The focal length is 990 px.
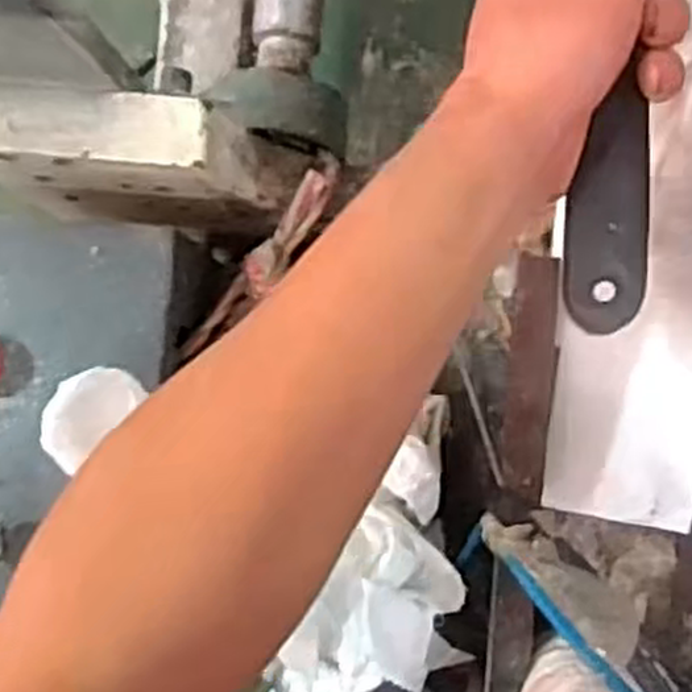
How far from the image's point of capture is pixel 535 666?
0.418 meters

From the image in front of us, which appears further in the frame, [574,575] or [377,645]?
[377,645]

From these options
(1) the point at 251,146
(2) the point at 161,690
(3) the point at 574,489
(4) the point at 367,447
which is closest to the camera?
(2) the point at 161,690

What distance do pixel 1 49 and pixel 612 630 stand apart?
366mm

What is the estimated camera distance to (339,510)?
1.043 feet

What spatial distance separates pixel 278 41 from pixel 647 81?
0.706 feet

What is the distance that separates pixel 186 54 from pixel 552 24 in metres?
0.290

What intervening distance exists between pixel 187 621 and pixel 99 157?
24.3 centimetres

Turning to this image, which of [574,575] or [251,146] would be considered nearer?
[574,575]

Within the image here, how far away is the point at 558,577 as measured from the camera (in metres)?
0.391

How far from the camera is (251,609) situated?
0.976 feet

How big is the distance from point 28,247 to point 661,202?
0.917 feet

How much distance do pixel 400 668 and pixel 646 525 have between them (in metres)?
0.132

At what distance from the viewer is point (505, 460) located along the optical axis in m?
0.435

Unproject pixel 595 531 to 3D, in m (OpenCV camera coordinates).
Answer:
(0.113, 0.084, 0.432)

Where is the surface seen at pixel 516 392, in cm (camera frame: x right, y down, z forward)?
(7.6, 2.1, 43.6)

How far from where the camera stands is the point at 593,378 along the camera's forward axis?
43.4 centimetres

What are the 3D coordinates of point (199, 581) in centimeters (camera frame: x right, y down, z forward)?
(-4.0, 6.6, 27.9)

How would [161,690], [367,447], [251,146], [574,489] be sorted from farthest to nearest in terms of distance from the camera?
[251,146], [574,489], [367,447], [161,690]

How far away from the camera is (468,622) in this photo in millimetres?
448

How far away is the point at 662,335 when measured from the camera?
42.4 centimetres

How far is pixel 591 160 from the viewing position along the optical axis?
0.358 meters
